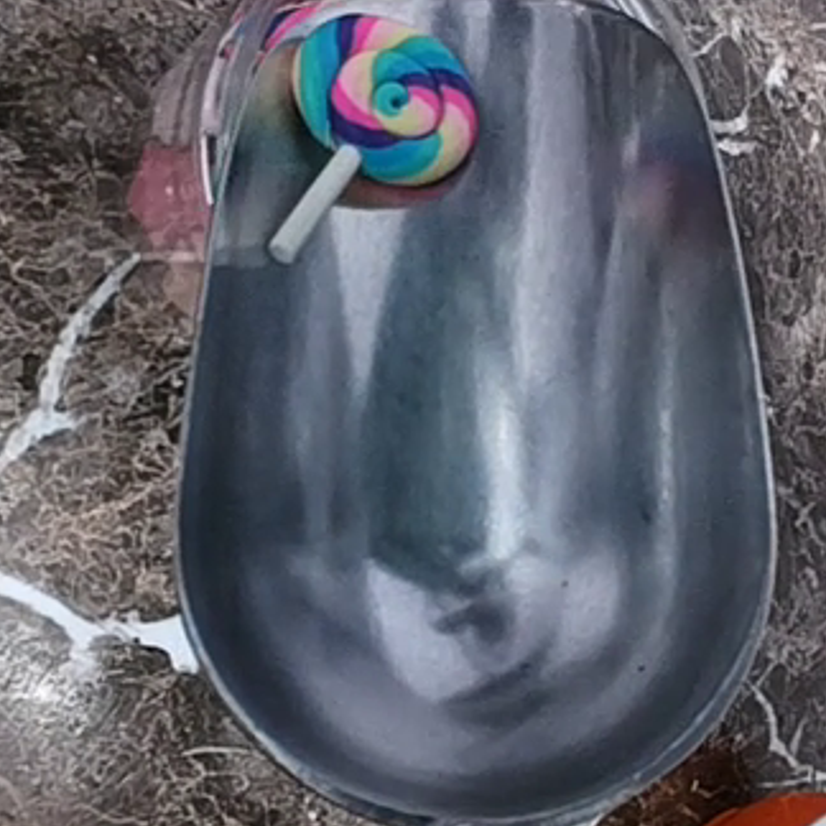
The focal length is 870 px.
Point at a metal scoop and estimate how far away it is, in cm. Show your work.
Pixel: (475, 506)
Opposite edges: (179, 530), (773, 530)
Apparent size = 773 - 179 = 594 px
True size ~ 5.8 cm
Distance from the camera = focal length * true size / apparent size = 870 * 5.8 / 594 = 8.5 cm
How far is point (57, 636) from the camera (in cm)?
19.9
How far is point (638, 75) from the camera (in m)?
0.106
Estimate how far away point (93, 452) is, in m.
0.195
